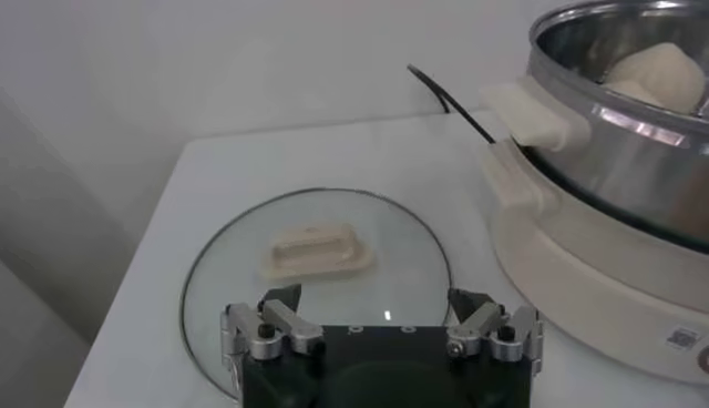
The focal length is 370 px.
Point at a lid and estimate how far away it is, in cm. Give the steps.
Pixel: (390, 294)
Edge pixels: (180, 322), (434, 234)
Size in pixels = √((434 - 180)² + (322 - 234)²) = 269 px
Real size ≈ 28.0 cm
Distance from the camera = focal length × real size / size in pixels = 370 × 28.0 / 269 = 38.5 cm
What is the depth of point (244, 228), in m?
0.44
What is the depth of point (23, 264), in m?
0.71
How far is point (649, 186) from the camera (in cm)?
21.1
